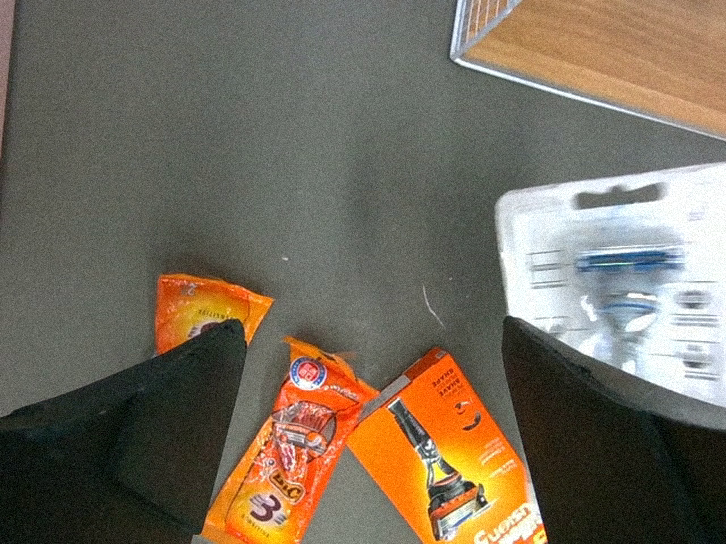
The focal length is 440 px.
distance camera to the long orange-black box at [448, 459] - 34cm
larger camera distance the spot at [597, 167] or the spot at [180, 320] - The spot at [597, 167]
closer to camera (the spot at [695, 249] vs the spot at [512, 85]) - The spot at [695, 249]
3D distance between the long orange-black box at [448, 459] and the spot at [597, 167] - 28cm
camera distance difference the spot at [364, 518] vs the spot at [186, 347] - 23cm
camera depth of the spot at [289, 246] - 32cm
